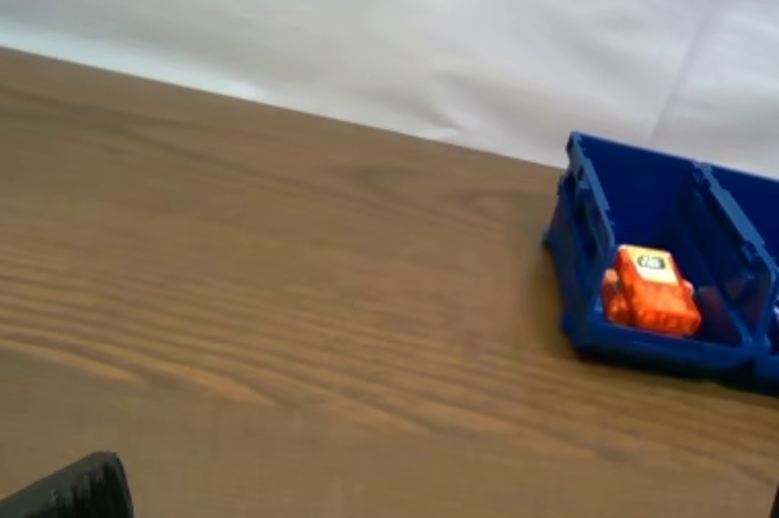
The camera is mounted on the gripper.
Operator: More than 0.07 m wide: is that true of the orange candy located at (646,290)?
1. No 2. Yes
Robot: 1
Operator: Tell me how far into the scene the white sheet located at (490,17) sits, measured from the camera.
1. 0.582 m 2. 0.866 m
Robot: 1
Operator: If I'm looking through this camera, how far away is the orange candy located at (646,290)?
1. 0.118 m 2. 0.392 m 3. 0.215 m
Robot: 2
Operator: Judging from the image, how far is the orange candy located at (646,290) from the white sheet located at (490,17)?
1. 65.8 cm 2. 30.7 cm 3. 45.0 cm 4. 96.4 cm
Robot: 2
